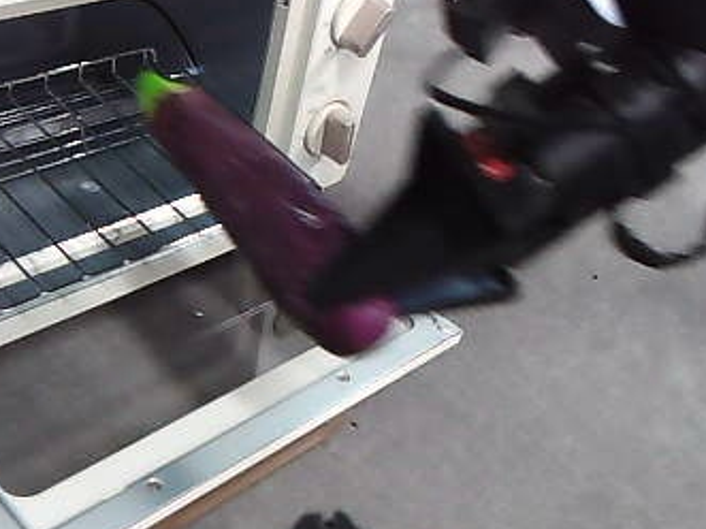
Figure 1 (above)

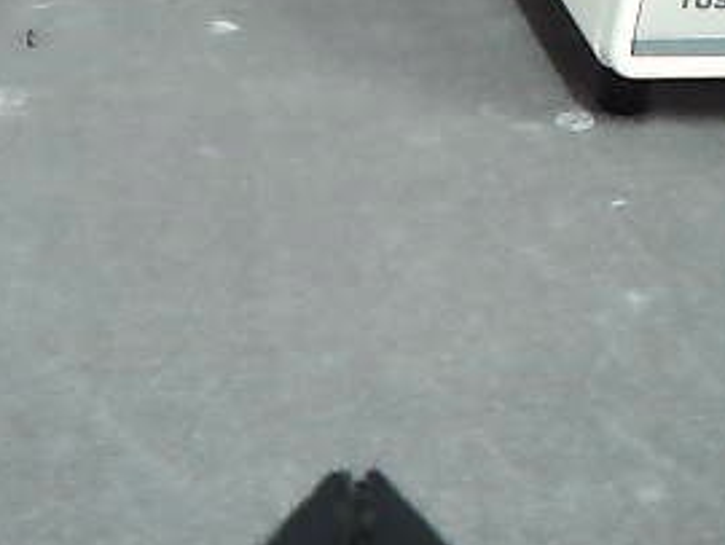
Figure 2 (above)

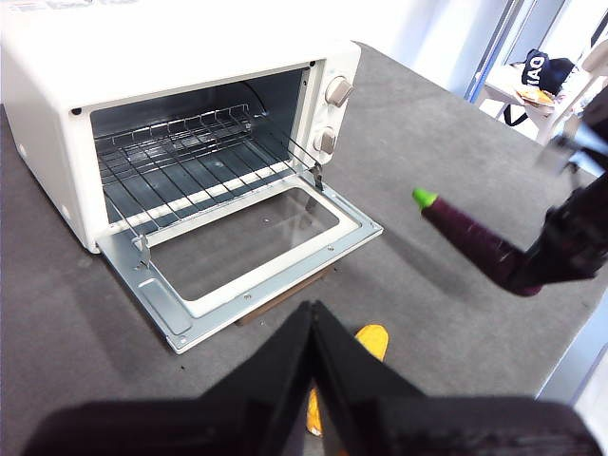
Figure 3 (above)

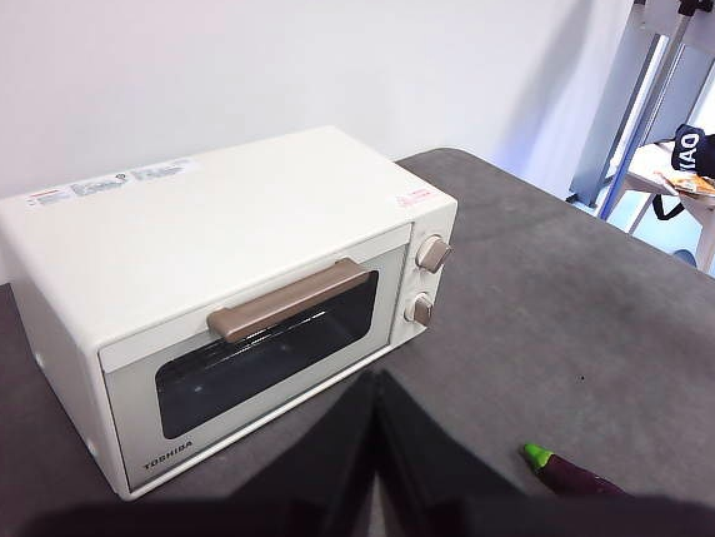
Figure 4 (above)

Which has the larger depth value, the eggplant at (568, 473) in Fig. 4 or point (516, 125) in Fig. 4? Point (516, 125) in Fig. 4, it's more distant.
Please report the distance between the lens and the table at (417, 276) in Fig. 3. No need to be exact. The camera is 57cm from the table at (417, 276) in Fig. 3.
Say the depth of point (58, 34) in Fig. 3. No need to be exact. The camera is 41cm from point (58, 34) in Fig. 3.
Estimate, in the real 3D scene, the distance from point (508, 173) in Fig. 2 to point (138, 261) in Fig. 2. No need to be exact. Just about 13cm.
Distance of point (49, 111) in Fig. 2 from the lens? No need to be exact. About 43cm.
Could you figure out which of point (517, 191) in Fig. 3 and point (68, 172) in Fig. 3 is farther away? Point (517, 191) in Fig. 3, I'd say.
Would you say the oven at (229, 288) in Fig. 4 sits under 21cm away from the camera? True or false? false
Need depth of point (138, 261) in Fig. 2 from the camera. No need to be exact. Close to 36cm.
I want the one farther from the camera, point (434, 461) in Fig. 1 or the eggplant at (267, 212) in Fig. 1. It's point (434, 461) in Fig. 1.
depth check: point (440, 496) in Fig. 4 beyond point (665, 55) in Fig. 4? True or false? false
